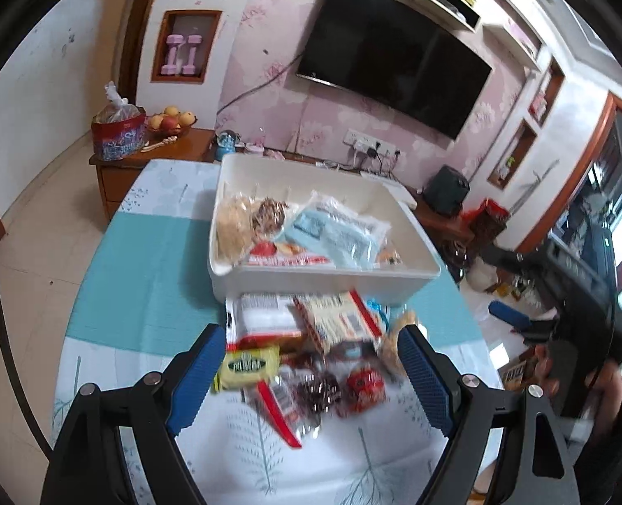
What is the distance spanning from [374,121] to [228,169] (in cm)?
123.1

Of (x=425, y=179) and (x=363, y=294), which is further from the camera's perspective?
(x=425, y=179)

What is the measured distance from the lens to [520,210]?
4.955 ft

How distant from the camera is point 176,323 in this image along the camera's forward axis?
0.258 m

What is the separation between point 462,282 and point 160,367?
2.089m

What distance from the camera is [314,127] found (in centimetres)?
131.7

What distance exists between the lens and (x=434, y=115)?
1.237 meters

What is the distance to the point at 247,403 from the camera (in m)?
0.223

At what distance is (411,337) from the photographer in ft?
0.325

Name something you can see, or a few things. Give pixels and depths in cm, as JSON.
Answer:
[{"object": "tabletop", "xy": [146, 269], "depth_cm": 29.0}, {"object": "red-and-white packet", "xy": [286, 255], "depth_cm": 28.5}, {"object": "pale blue packet", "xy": [335, 236], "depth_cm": 36.9}]

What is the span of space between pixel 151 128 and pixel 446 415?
4.014 feet

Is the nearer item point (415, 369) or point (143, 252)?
point (415, 369)

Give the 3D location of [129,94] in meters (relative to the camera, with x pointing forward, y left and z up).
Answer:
(1.126, 1.222, 1.086)

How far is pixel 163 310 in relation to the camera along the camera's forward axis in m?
0.261

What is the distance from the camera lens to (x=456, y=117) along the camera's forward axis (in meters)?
1.237

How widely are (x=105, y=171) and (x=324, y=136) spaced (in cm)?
116.3

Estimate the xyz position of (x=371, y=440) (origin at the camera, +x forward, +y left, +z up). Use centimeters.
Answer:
(22.3, -7.0, -21.3)

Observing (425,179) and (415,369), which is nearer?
(415,369)
